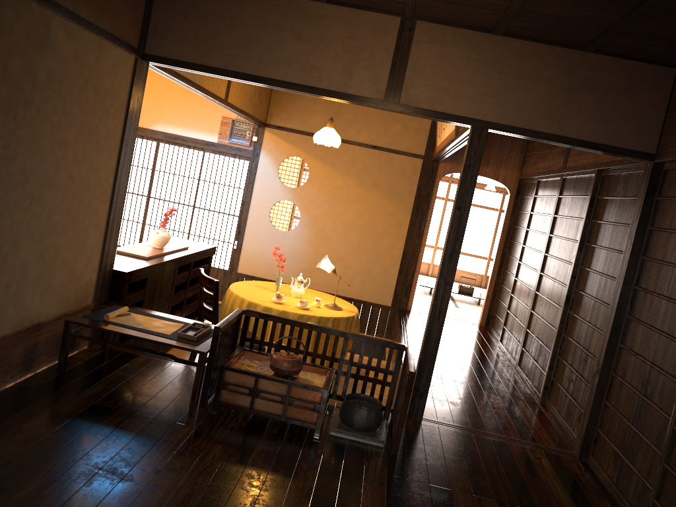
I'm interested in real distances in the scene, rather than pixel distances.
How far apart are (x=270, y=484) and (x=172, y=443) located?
0.57 meters

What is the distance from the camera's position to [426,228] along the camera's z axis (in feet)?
25.4

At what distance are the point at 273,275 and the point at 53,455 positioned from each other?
5.35 meters

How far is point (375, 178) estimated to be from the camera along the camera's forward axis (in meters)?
7.74

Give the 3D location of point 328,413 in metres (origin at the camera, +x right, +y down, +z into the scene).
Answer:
(-0.06, 1.14, 3.77)

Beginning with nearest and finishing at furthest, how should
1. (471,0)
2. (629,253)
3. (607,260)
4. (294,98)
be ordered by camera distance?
(471,0) → (629,253) → (607,260) → (294,98)

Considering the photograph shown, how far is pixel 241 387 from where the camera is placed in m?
3.37

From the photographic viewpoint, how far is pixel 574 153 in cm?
545

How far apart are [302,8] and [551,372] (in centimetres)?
348

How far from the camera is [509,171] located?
7583 mm

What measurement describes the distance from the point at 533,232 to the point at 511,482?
3.58 m

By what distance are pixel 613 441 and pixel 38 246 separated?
357cm

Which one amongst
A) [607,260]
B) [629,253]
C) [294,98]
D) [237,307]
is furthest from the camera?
[294,98]

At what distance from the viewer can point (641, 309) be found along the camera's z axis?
3602 mm

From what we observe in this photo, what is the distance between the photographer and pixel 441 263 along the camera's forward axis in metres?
3.87

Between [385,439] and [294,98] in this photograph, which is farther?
[294,98]

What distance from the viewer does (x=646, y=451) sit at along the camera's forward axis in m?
3.19

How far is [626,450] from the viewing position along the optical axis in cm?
341

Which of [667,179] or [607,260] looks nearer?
[667,179]

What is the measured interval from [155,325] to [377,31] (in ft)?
7.79

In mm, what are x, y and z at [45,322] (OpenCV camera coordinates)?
(-1725, 507, 3456)

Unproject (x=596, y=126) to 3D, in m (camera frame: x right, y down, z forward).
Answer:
(1.65, -0.70, 3.73)

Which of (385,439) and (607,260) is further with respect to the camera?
(607,260)
